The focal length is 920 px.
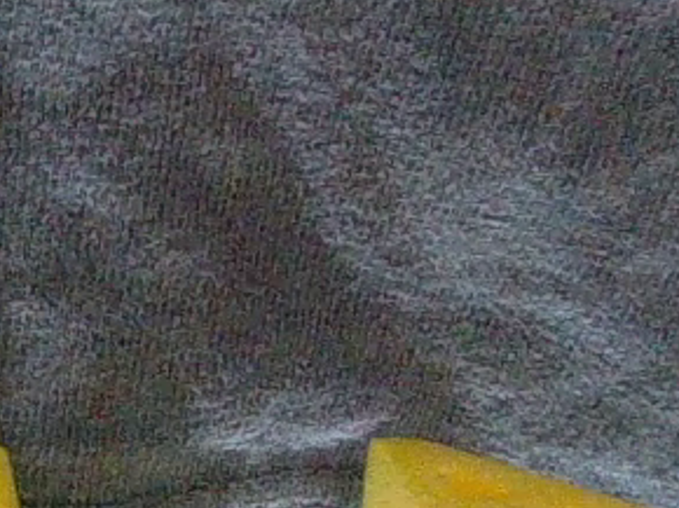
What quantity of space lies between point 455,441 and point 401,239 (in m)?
0.03

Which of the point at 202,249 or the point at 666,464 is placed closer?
the point at 202,249

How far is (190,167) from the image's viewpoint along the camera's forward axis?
0.08 metres

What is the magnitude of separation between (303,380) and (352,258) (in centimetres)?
1.4

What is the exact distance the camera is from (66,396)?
0.09 m

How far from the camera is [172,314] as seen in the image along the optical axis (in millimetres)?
88

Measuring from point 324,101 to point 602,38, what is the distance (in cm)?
2.8

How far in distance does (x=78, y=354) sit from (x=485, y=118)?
0.04 metres

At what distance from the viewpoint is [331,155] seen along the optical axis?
0.287 feet

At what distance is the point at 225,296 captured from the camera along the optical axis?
90mm

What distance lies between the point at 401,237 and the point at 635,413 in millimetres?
43

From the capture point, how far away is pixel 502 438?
114mm

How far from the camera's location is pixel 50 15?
7.0 cm

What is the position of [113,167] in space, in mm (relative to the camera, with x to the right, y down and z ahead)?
(-20, -7, 79)

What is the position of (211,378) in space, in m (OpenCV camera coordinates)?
(-0.013, 0.012, 0.093)

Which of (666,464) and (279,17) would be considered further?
(666,464)

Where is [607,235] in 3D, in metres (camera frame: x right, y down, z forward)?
(0.028, -0.002, 0.104)

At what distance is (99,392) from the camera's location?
0.288 feet

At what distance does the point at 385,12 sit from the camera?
0.08 m

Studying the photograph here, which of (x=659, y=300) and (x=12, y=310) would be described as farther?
(x=659, y=300)
